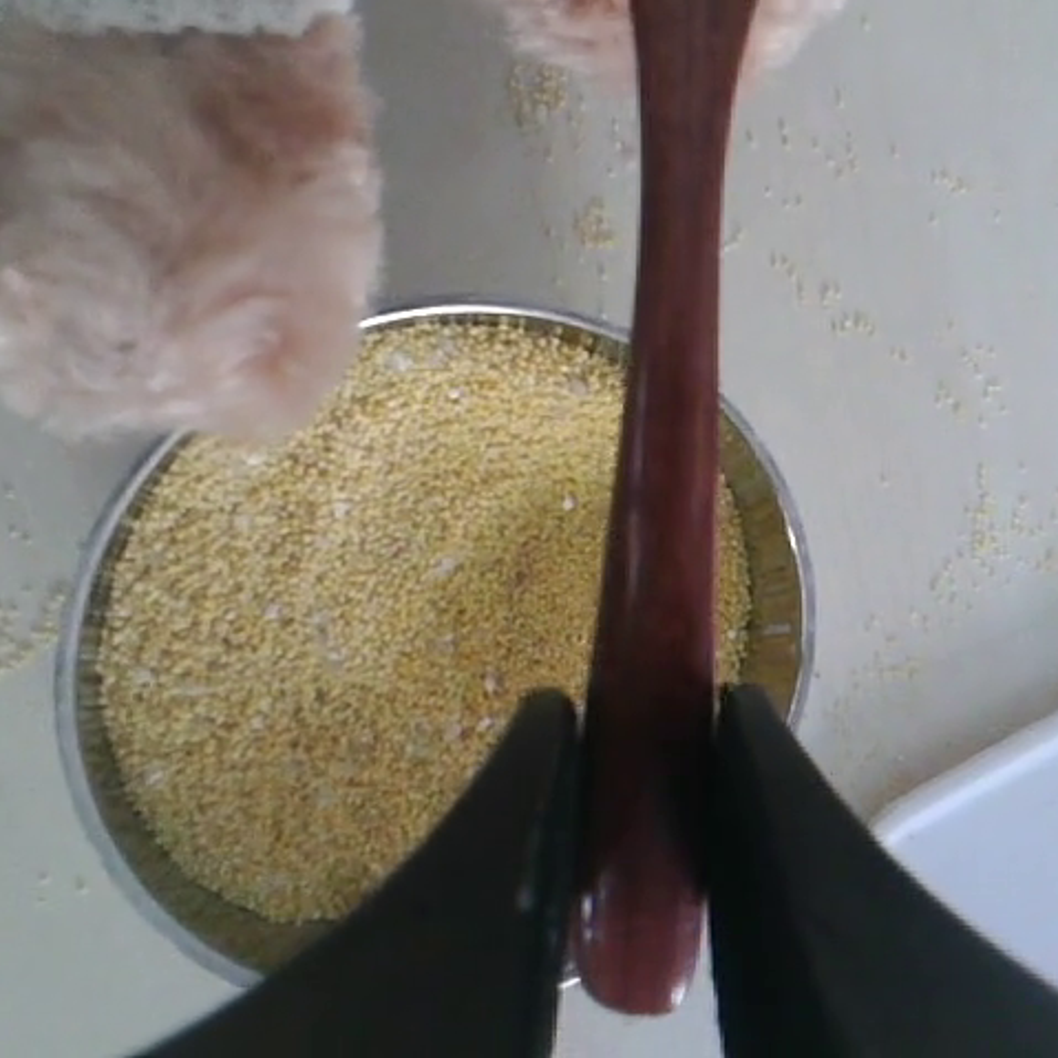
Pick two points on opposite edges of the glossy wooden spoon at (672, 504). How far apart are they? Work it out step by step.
Physical span ≈ 1.0 cm
Edge pixels: (612, 501), (713, 507)
Apparent span = sqrt((713 - 612)^2 + (507 - 501)^2) = 101 px
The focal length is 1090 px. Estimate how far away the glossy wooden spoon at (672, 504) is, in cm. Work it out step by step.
Distance = focal length * physical span / apparent span = 1090 * 1.0 / 101 = 10.8 cm
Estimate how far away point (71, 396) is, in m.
0.118
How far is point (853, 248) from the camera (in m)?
0.277
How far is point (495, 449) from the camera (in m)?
0.220
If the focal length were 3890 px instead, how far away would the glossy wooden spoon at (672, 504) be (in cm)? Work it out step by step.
Distance = focal length * physical span / apparent span = 3890 * 1.0 / 101 = 38.5 cm
